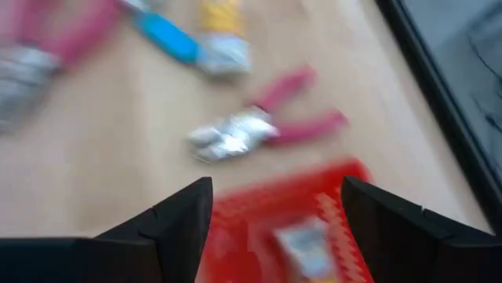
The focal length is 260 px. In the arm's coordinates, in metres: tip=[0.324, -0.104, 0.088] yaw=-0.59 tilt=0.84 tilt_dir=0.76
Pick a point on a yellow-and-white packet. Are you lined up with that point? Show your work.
Yellow-and-white packet: at (304, 241)
Spot straight below the gripper: (237, 218)
Gap right in the image ≈ 0.044 m
Gap up in the image ≈ -0.016 m
Image right, in the arm's axes = (cos(yaw), sin(yaw)) = (cos(-0.59), sin(-0.59)) = (0.831, -0.556)
Image up, in the arm's axes = (-sin(yaw), cos(yaw)) = (0.556, 0.831)
Move = gap right · image right + gap up · image up = 0.044 · (0.831, -0.556) + (-0.016) · (0.556, 0.831) = (0.028, -0.038) m
Goal = tip + move = (0.324, -0.104) + (0.028, -0.038) = (0.352, -0.142) m
Length of the move = √(0.028² + (-0.038)²) = 0.047 m
Lined up (within 0.02 m)? 0.047 ≥ 0.02, so no
